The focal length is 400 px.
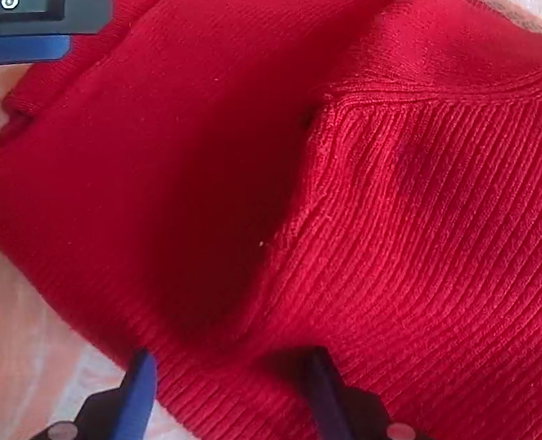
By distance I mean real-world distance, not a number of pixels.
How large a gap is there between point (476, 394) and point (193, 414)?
3.82 inches

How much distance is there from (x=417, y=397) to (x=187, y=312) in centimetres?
8.5

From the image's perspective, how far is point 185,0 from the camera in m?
0.206

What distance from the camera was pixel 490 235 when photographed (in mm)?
104

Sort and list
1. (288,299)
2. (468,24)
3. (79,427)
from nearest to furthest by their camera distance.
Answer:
(79,427) → (288,299) → (468,24)

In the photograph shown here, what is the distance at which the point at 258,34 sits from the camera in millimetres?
190

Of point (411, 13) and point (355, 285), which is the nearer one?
point (355, 285)

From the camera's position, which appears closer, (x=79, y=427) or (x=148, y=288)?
(x=79, y=427)

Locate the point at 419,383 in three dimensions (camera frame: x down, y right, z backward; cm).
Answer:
(5.0, 4.8, -11.1)

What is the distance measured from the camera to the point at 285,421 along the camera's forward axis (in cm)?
12.0

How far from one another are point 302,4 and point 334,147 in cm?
13.1

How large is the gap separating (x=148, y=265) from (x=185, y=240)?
0.018 m

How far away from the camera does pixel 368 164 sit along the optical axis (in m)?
0.114

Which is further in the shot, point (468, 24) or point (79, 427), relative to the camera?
point (468, 24)

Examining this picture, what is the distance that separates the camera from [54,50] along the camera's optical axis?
16.4 centimetres

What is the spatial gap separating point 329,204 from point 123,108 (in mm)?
125

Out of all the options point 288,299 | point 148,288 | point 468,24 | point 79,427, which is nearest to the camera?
point 79,427

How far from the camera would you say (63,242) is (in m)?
0.153

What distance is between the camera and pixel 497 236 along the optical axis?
0.104 meters

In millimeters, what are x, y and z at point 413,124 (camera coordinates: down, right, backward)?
(-31, 45, -116)

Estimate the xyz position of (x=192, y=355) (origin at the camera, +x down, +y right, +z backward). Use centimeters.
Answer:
(4.8, -2.7, -13.1)

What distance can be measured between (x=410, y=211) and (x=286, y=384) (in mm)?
68

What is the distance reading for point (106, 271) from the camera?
14.7 cm
